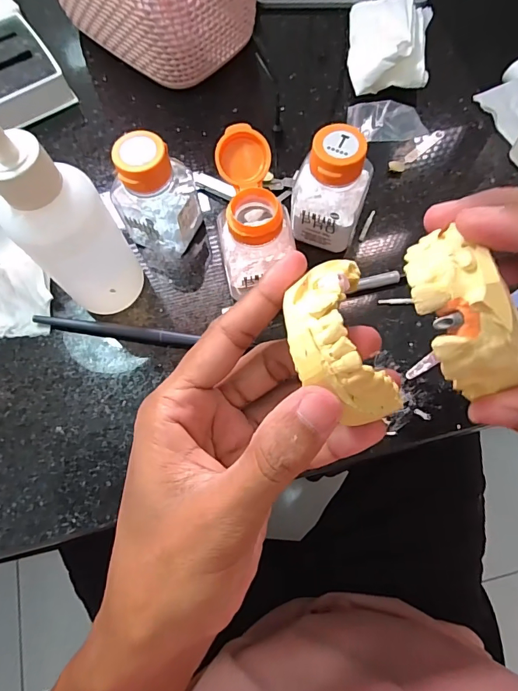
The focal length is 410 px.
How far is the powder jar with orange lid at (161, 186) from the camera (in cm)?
25.6
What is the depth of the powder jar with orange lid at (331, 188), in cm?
25.4
